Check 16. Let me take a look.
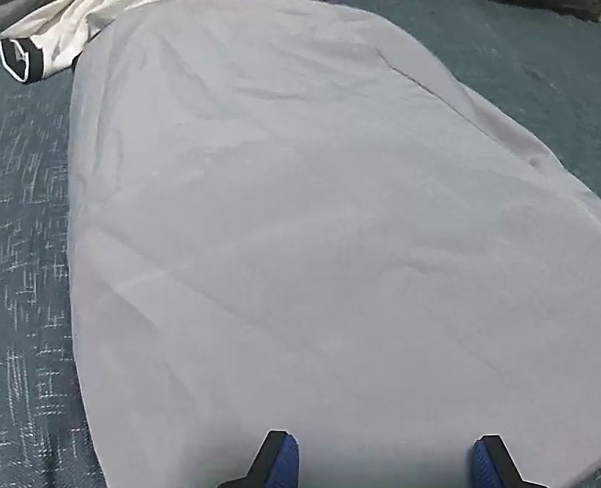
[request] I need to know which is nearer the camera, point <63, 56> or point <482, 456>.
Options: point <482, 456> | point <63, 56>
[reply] point <482, 456>
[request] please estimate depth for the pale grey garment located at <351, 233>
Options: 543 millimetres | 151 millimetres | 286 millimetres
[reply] 151 millimetres
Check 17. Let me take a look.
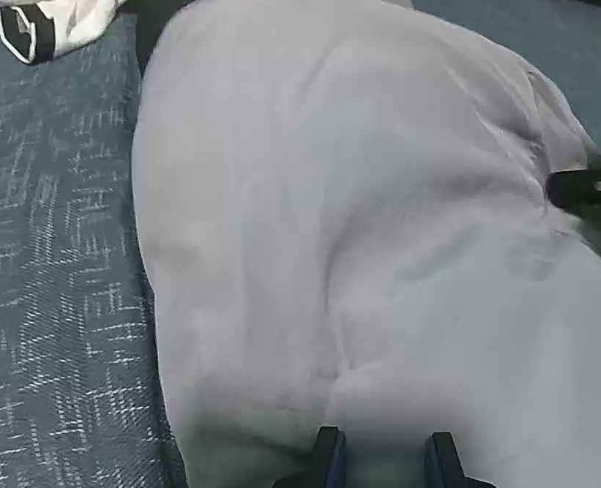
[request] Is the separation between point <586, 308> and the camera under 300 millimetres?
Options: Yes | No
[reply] Yes
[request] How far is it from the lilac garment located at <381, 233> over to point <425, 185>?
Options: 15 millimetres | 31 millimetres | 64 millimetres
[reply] 31 millimetres
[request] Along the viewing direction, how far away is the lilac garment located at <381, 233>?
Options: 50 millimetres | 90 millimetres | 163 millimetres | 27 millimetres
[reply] 163 millimetres
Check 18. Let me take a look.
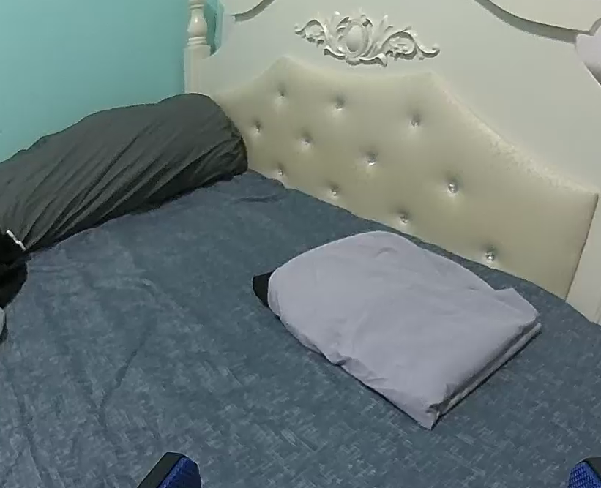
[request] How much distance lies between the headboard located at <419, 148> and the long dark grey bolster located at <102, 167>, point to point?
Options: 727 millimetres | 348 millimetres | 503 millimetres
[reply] 727 millimetres
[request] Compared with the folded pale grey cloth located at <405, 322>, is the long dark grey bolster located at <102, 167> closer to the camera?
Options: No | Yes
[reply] No
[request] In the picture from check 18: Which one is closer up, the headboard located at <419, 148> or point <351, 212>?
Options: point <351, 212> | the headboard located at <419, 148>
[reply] the headboard located at <419, 148>
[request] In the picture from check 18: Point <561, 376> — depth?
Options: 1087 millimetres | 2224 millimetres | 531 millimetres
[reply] 531 millimetres
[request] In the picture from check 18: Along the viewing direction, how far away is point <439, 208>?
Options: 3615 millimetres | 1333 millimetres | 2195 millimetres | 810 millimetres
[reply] 810 millimetres
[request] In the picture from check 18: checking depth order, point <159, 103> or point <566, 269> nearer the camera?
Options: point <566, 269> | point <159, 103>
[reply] point <566, 269>
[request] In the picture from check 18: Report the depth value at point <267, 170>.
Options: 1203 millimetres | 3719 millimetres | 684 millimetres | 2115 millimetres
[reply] 1203 millimetres
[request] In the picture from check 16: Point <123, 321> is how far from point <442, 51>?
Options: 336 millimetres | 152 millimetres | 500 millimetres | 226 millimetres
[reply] 500 millimetres
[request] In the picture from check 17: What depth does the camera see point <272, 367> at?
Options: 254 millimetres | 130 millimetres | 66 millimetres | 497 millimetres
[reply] 130 millimetres
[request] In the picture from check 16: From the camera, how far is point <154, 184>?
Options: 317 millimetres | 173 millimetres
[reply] 173 millimetres
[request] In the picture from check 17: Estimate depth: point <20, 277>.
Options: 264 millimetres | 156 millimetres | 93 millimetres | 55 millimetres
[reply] 156 millimetres
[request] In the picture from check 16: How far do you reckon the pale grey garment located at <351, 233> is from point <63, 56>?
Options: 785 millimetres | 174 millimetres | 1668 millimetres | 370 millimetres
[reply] 370 millimetres
